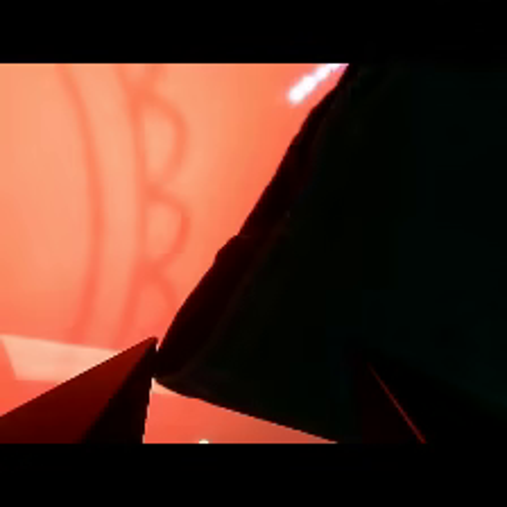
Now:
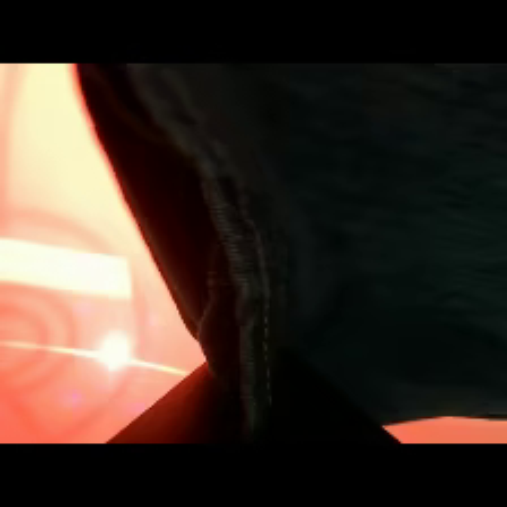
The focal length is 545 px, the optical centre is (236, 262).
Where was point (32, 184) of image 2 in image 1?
out of view
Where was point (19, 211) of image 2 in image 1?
out of view
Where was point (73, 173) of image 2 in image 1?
out of view
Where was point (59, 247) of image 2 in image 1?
out of view
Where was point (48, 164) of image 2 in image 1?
out of view
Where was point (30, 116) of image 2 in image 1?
out of view
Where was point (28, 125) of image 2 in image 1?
out of view
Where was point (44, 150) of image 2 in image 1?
out of view
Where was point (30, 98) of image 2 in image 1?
out of view
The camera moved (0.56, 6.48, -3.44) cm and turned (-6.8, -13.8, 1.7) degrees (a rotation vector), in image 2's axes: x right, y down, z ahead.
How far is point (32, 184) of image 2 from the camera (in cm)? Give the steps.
Same point in image 1: out of view, so can't triangulate
Depth: about 27.6 cm
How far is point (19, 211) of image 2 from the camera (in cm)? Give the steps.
Same point in image 1: out of view, so can't triangulate
Depth: about 28.0 cm
